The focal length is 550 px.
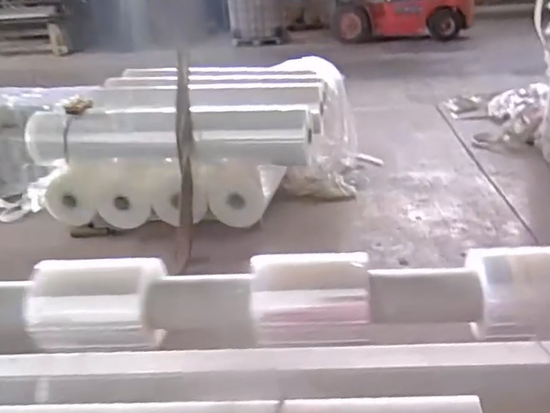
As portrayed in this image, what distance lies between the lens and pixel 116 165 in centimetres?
272.2

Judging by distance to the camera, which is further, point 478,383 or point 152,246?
point 152,246

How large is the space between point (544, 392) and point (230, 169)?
1.733 metres

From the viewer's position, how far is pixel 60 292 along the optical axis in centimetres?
40.8

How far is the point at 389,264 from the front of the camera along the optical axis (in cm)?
261.2

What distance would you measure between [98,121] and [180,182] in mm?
550

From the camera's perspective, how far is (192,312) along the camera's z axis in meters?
0.422

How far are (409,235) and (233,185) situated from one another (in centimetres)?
92.7

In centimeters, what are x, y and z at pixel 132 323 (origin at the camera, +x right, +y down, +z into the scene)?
(-10.2, 8.4, 40.2)

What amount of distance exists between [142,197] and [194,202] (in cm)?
29.5

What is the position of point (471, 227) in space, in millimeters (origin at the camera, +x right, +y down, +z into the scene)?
(990, 104, 2716)

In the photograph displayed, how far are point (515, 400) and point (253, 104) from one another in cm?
195.8

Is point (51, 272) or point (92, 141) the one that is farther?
point (92, 141)

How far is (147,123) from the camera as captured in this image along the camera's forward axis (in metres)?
2.758

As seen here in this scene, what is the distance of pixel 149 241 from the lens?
2.780 m

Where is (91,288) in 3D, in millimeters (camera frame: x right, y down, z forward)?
(-134, 60, 410)

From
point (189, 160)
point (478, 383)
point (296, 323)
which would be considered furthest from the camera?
point (189, 160)

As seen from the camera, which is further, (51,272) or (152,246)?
(152,246)

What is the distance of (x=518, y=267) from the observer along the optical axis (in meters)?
0.377

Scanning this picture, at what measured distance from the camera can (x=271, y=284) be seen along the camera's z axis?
1.282 feet

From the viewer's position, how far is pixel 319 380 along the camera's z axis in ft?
3.632

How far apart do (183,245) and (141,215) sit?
0.910 feet

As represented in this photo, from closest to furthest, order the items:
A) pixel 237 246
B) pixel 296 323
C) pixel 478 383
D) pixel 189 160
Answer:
pixel 296 323 → pixel 478 383 → pixel 189 160 → pixel 237 246
